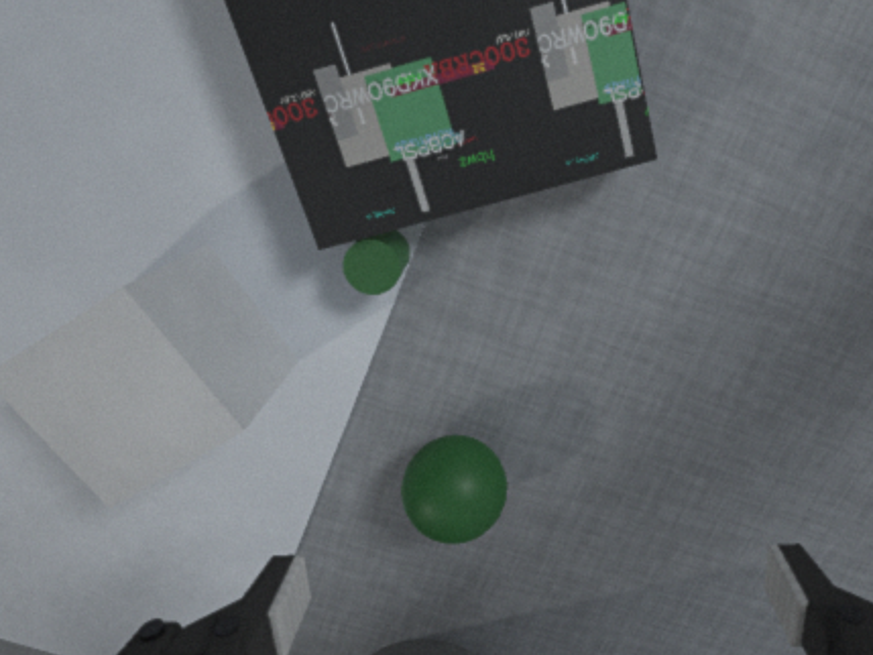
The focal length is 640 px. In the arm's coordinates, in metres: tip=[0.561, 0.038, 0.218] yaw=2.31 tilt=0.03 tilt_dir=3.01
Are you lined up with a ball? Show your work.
Ball: pixel (454, 489)
Spot straight below the gripper: (524, 364)
Offset right in the image ≈ -0.028 m
Offset up in the image ≈ -0.032 m
Image right, in the arm's axes = (cos(yaw), sin(yaw)) = (cos(2.31), sin(2.31)) = (-0.674, 0.739)
Image up, in the arm's axes = (-sin(yaw), cos(yaw)) = (-0.739, -0.674)
Move = offset right * image right + offset up * image up = -0.028 * (-0.674, 0.739) + (-0.032) * (-0.739, -0.674) = (0.043, 0.001) m
Target = tip + move = (0.561, 0.038) + (0.043, 0.001) = (0.604, 0.039) m
Length of the move = sqrt(0.043^2 + 0.001^2) = 0.043 m
Lined up (within 0.02 m)? 0.043 >= 0.02, so no
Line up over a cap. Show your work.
Cap: pixel (377, 263)
Spot straight below the gripper: (524, 364)
Offset right in the image ≈ -0.051 m
Offset up in the image ≈ 0.052 m
Image right, in the arm's axes = (cos(yaw), sin(yaw)) = (cos(2.31), sin(2.31)) = (-0.674, 0.739)
Image up, in the arm's axes = (-sin(yaw), cos(yaw)) = (-0.739, -0.674)
Move = offset right * image right + offset up * image up = -0.051 * (-0.674, 0.739) + 0.052 * (-0.739, -0.674) = (-0.004, -0.073) m
Target = tip + move = (0.561, 0.038) + (-0.004, -0.073) = (0.557, -0.035) m
Length of the move = sqrt((-0.004)^2 + (-0.073)^2) = 0.073 m
Lined up before the move (within 0.02 m)? 0.073 >= 0.02, so no
